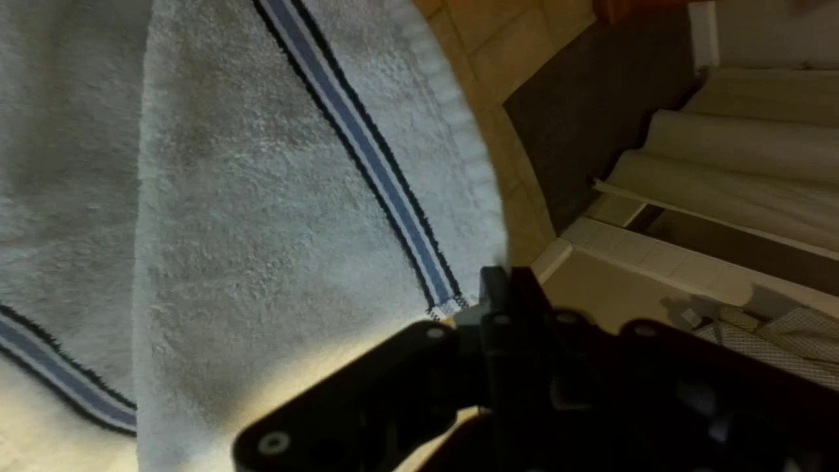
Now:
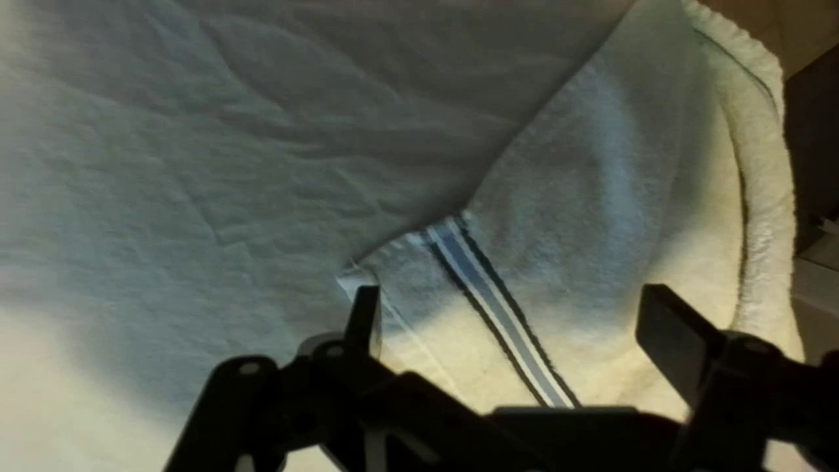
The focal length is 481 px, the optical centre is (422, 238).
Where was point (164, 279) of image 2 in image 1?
out of view
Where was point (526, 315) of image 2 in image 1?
out of view
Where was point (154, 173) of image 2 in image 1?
out of view
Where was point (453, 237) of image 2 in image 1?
out of view
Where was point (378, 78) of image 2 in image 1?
out of view
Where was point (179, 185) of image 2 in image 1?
out of view
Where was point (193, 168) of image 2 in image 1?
out of view
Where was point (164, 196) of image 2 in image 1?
out of view
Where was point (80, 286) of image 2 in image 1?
out of view
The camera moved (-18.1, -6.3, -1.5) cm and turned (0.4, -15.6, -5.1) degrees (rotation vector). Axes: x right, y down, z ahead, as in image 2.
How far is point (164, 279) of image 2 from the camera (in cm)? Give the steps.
Match in image 1: out of view, so can't triangulate
Depth ~ 17.8 cm
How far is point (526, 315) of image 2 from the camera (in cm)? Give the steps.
Match in image 1: out of view, so can't triangulate
Depth ~ 21.3 cm
